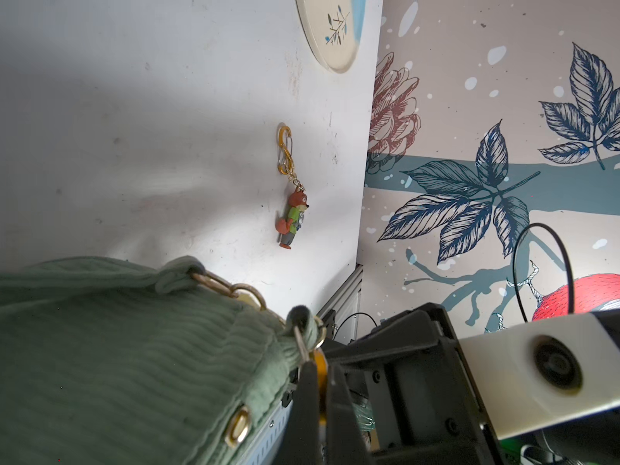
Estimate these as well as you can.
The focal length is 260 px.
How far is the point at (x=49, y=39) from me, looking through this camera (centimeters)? about 13.3 cm
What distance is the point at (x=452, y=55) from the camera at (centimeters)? about 54.8 cm
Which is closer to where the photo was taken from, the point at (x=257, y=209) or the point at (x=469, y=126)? the point at (x=257, y=209)
